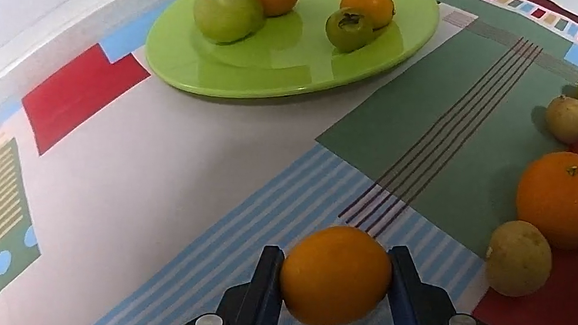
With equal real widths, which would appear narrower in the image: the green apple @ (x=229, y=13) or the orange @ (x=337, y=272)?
the green apple
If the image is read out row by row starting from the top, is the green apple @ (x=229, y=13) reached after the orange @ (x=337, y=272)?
no
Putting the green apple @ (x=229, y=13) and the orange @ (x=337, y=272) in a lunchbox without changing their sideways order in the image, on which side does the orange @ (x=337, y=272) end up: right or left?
right
